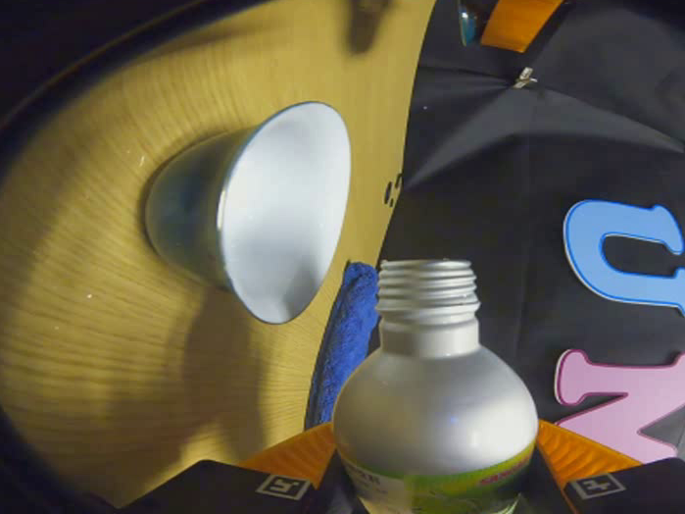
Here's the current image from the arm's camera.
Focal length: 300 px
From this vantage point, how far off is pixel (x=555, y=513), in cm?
Approx. 3.3 cm.
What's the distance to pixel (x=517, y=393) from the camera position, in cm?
Approx. 7.2 cm.
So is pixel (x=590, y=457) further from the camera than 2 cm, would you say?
Yes.
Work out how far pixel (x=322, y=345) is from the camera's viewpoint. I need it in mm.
Approx. 304 mm.
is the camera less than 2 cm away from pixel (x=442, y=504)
No.
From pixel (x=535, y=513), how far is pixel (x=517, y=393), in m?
Approx. 0.057 m.
